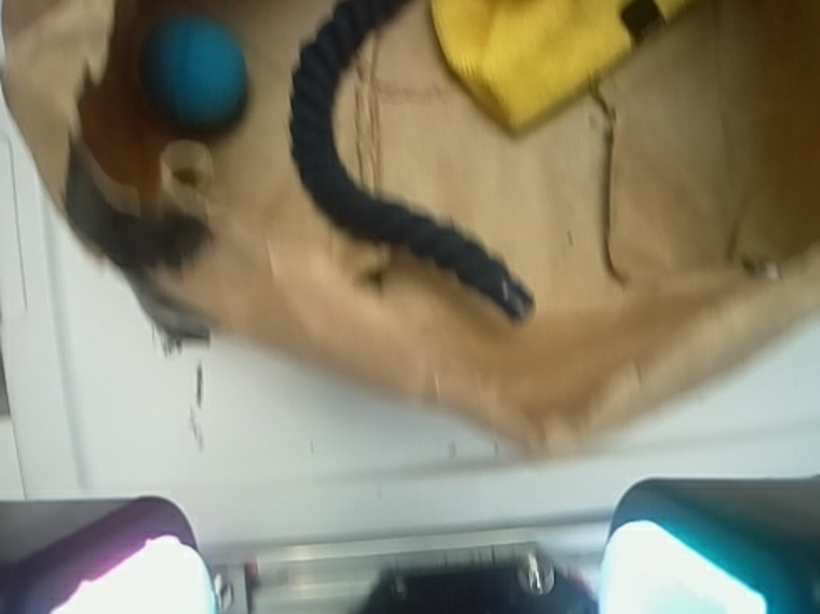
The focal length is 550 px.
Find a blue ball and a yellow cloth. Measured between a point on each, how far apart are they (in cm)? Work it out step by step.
Blue ball: at (194, 69), depth ≈ 21.1 cm
Yellow cloth: at (529, 2), depth ≈ 20.4 cm
Offset across the image ≈ 13.1 cm
Depth offset = 21.1 - 20.4 = 0.7 cm
Straight-line distance = √(offset across the image² + depth offset²) = √(13.1² + 0.7²) = 13.1 cm
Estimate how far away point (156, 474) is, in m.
0.253
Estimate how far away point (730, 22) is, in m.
0.222
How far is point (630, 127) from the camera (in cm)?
23.5
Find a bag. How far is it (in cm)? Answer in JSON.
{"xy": [782, 74], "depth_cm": 20.3}
